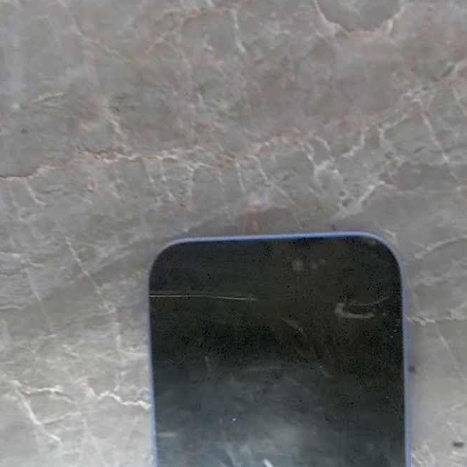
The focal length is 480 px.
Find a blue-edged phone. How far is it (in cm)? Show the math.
Pixel: (279, 426)
Endpoints: (153, 466), (407, 459)
Size in the image = √((407 − 153)² + (466 − 459)²) = 254 px
True size ≈ 7.1 cm
Distance from the camera = focal length × true size ÷ size in the image = 480 × 7.1 ÷ 254 = 13.4 cm
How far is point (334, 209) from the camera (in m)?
0.139
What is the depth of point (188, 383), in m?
0.136
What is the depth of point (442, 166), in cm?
13.6
